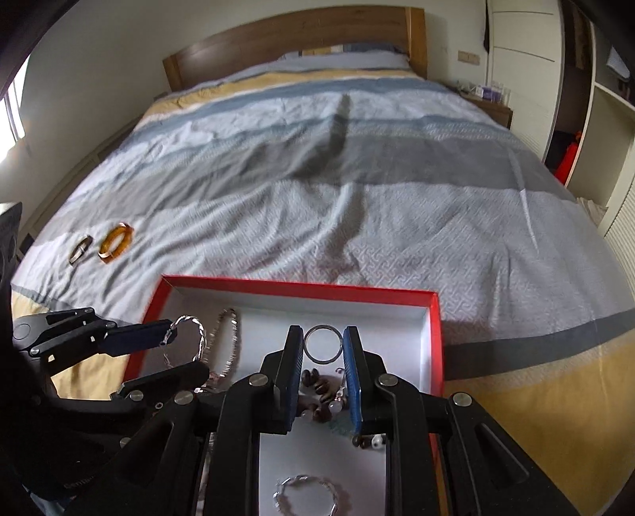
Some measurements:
deeper of the striped bedspread at (x=357, y=179) and the point at (x=456, y=361):
the striped bedspread at (x=357, y=179)
deeper of the point at (x=424, y=212) and the point at (x=172, y=231):
the point at (x=172, y=231)
deeper of the point at (x=120, y=211) and the point at (x=170, y=312):
the point at (x=120, y=211)
the point at (x=321, y=315) camera depth:
16.7 centimeters
camera range to the point at (x=285, y=316):
17.3 centimeters
3D dist the point at (x=321, y=315) to the striped bedspread at (x=357, y=179):
17.0 centimeters
3D dist the point at (x=456, y=361) to the point at (x=170, y=312):
21.9 centimeters
